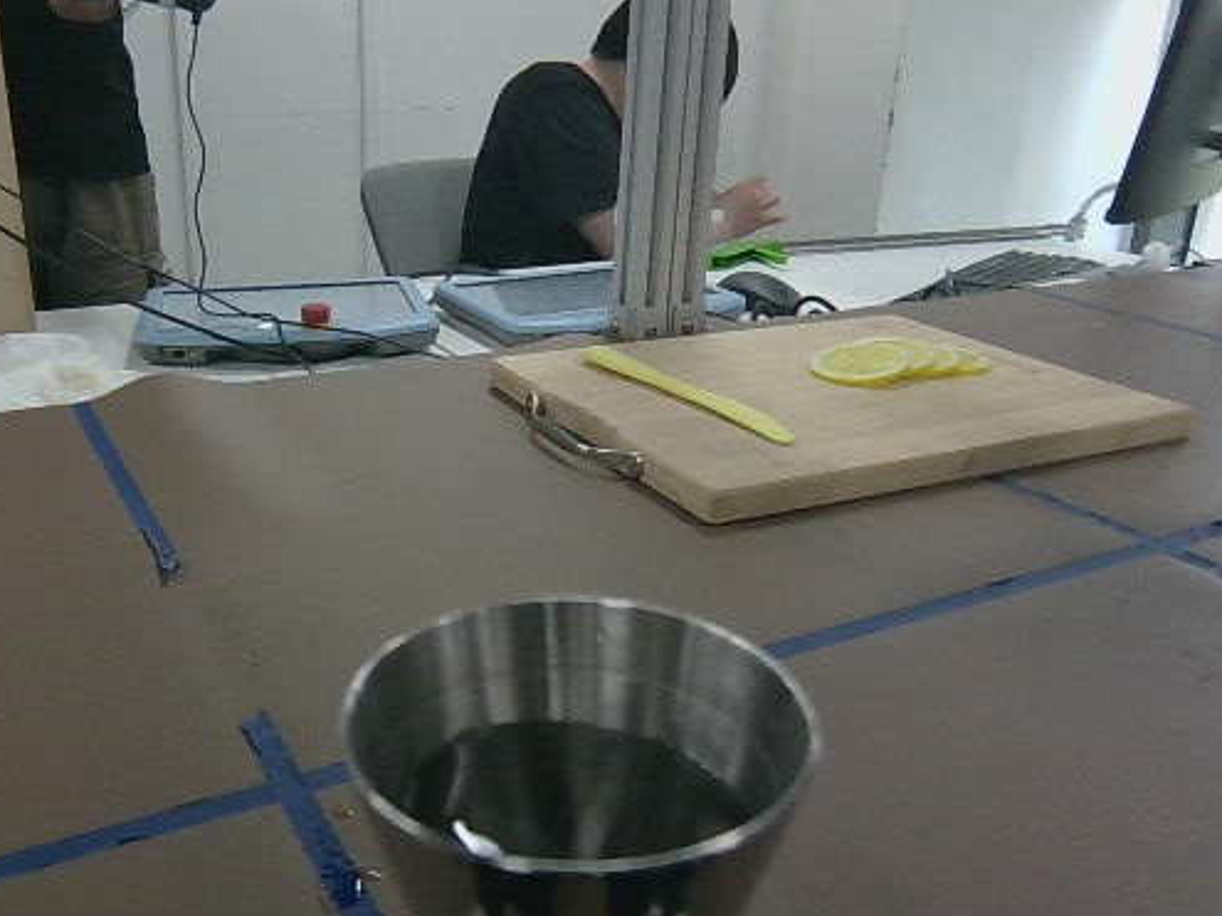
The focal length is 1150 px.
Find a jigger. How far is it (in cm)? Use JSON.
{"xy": [576, 825], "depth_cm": 20.3}
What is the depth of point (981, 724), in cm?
38.0
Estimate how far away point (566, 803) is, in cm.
20.4
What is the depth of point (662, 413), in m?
0.613
